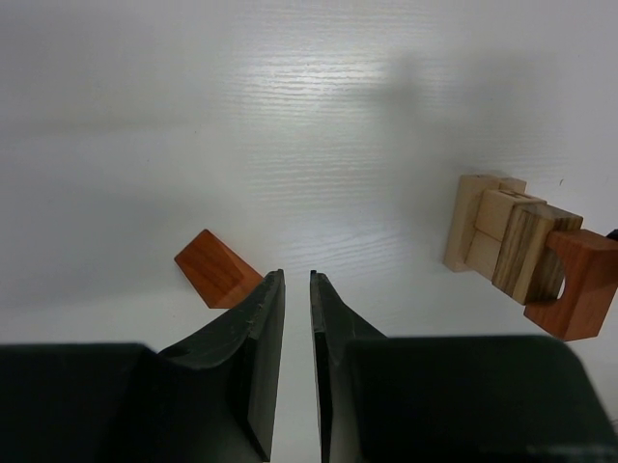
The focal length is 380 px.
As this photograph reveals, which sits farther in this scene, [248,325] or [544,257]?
[544,257]

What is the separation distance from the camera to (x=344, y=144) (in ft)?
0.805

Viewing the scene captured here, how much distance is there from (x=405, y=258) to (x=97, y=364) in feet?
0.904

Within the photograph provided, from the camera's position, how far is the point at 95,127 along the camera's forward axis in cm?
20.2

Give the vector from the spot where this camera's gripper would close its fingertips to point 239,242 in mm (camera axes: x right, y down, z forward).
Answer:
(-41, -12, 100)

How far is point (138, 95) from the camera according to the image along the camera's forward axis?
0.202m

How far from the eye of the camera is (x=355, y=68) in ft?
0.754

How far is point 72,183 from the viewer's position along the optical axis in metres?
0.209

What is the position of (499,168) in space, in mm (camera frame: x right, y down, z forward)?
(143, -49, 288)

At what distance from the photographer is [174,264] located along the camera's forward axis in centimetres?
24.2

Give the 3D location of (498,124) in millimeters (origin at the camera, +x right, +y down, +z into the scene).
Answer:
(135, -78, 273)

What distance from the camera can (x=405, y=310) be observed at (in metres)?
0.312

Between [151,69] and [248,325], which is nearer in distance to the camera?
[248,325]

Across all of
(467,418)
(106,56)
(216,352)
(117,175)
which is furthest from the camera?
(117,175)

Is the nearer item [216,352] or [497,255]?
[216,352]

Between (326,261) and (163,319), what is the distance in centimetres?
11.9

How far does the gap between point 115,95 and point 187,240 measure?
92 mm

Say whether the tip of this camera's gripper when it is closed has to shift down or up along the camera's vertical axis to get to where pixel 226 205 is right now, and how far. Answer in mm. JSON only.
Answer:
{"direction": "up", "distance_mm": 35}

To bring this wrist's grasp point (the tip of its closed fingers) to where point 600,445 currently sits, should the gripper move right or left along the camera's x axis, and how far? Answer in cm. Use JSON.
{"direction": "right", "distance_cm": 2.9}

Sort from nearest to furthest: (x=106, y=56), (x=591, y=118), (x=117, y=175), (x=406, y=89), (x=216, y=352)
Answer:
(x=216, y=352) < (x=106, y=56) < (x=117, y=175) < (x=406, y=89) < (x=591, y=118)

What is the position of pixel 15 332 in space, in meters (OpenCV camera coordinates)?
(-0.182, 0.061, 0.229)

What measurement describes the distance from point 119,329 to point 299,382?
0.474 ft

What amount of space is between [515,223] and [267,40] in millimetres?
190

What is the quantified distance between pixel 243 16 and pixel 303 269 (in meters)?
0.162

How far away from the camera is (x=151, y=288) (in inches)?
9.58

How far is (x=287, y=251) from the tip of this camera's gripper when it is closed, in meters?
0.113

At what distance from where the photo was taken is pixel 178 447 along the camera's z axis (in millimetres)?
46
